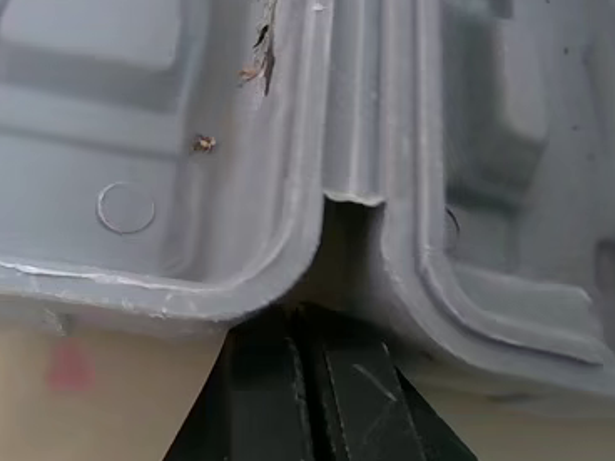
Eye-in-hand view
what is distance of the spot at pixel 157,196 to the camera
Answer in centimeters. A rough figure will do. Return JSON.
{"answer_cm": 10}
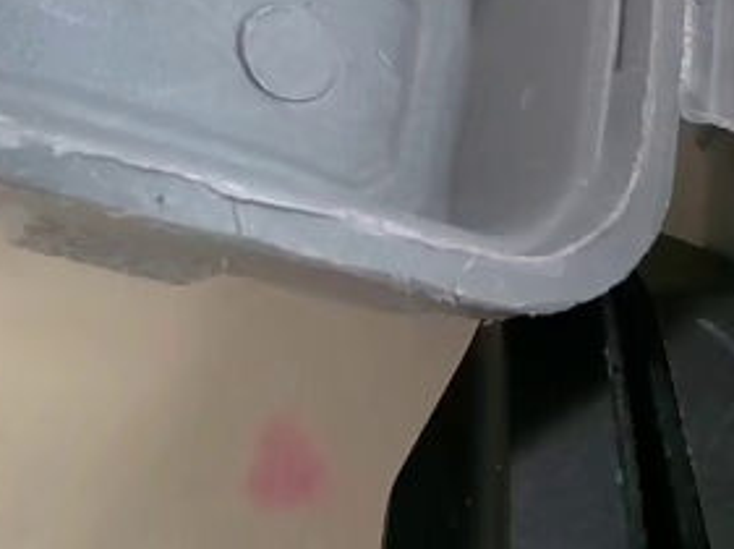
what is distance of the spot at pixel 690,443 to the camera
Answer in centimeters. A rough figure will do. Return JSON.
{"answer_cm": 6}
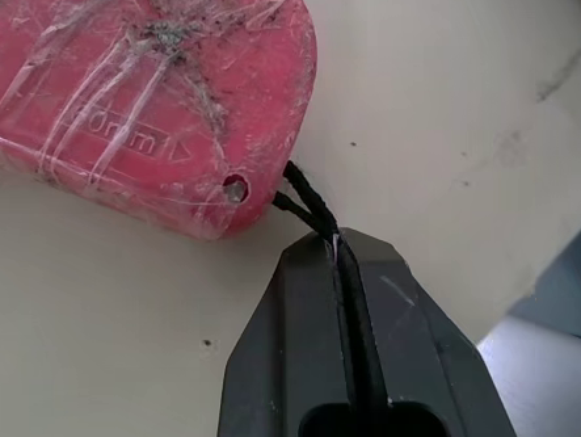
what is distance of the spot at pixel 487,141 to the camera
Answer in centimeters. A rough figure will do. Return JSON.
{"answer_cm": 12}
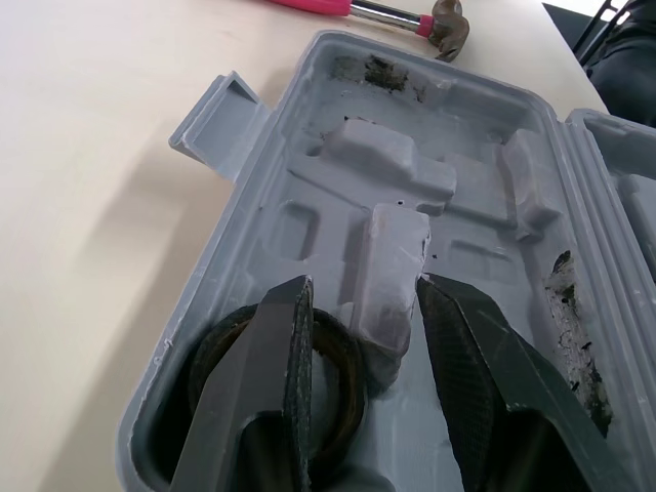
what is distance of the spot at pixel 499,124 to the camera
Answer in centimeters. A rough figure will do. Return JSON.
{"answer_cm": 19}
